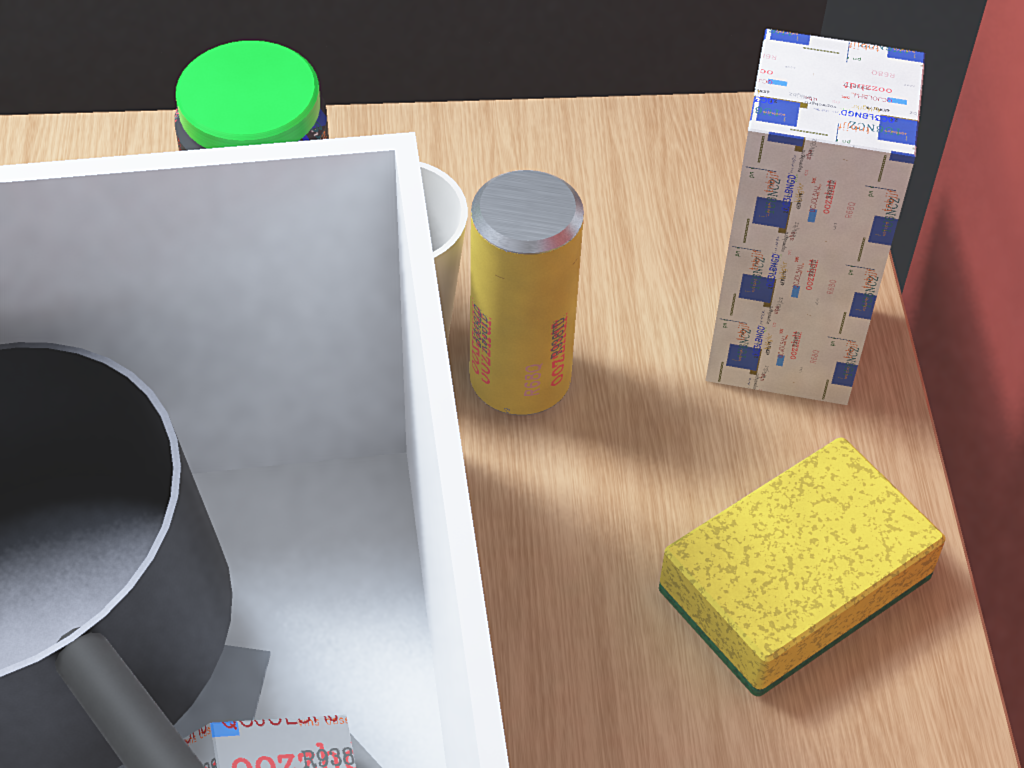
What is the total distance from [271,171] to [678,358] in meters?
0.297

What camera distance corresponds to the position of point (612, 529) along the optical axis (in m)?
0.929

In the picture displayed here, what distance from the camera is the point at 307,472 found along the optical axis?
0.942 meters

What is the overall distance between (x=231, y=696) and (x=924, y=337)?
0.586m

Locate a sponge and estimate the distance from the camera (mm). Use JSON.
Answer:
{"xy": [799, 565], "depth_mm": 876}

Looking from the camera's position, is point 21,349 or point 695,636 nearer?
point 21,349

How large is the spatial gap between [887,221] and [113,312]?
1.164 feet

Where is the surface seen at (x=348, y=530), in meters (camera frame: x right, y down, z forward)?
(-0.080, 0.072, 0.921)

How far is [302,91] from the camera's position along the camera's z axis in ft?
2.953

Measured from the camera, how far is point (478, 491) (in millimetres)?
941

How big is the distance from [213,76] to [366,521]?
0.229 m

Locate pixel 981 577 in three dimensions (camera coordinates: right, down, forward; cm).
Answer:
(28.7, 11.8, 114.6)

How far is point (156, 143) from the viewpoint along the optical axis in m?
1.083

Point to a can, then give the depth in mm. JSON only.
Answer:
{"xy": [524, 290], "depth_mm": 886}

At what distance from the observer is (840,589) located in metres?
0.868

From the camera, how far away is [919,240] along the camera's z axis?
125.2 cm

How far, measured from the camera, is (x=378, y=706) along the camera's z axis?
2.833 ft

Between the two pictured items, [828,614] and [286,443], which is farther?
[286,443]
